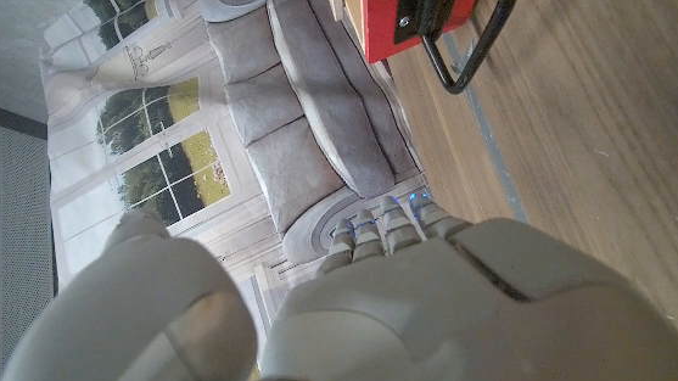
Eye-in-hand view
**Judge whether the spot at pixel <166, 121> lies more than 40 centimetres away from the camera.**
Yes.

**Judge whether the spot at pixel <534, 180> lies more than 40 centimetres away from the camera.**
No.

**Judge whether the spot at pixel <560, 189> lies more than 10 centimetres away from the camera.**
Yes.

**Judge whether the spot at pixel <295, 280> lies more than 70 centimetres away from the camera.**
No.

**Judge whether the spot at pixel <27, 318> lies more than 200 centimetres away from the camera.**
No.

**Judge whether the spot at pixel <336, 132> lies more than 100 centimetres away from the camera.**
No.

